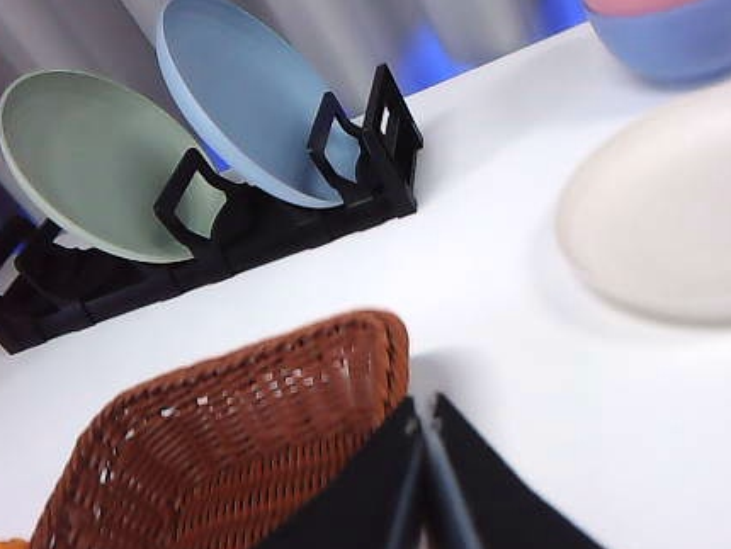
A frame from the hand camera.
Input: Q: distance between the basket at 226,449 and point 587,434? Use cm. Just the number.
Output: 21
Input: checking depth order, point 631,201 or point 402,383 nearer the camera?
Output: point 402,383
Input: As seen in the photo, which lies farther from the camera: point 587,434 or point 604,167?
Output: point 604,167
